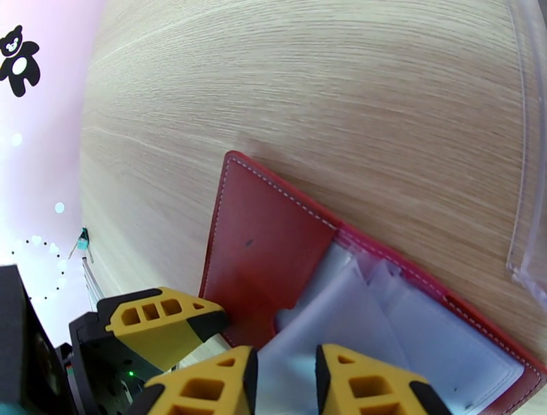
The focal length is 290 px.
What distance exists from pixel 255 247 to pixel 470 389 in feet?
0.35

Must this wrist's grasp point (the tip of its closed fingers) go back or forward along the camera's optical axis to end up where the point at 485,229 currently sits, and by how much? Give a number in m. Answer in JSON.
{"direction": "back", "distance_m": 0.022}

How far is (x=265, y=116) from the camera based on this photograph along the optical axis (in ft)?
0.38

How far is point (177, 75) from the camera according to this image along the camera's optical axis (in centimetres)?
15.4

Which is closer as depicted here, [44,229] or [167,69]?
[167,69]

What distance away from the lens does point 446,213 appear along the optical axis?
7.6 centimetres

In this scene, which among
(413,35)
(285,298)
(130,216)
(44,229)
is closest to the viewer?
(413,35)

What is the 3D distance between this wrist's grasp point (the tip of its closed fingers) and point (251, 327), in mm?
52

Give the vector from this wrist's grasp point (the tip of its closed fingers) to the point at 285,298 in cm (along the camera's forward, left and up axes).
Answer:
(2.8, 0.1, 1.4)

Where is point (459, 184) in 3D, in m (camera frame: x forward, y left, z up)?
(0.072, -0.052, 0.009)

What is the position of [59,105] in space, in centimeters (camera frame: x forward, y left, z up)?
(35.9, 40.3, 19.7)

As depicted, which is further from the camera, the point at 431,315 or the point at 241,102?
the point at 241,102

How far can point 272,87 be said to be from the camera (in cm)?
11.0

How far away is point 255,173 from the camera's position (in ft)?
0.39

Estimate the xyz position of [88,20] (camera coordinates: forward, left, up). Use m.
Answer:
(0.320, 0.352, 0.351)

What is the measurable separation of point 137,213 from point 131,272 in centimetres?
7.8

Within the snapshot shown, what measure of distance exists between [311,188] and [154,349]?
116mm

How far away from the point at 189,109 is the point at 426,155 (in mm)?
127

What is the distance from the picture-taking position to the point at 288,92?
0.10 metres

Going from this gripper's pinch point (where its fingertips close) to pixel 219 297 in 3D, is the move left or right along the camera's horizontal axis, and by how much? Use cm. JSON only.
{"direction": "left", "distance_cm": 3.7}

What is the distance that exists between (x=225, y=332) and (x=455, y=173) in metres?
0.14

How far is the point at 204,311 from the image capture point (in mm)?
137

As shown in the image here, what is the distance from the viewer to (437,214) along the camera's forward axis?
0.256 ft

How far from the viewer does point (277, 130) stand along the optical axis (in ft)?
0.37

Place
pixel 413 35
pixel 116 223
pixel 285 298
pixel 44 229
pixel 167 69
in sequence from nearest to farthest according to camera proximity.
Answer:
pixel 413 35
pixel 285 298
pixel 167 69
pixel 116 223
pixel 44 229

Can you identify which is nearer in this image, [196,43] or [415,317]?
[415,317]

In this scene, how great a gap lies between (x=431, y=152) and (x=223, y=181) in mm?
92
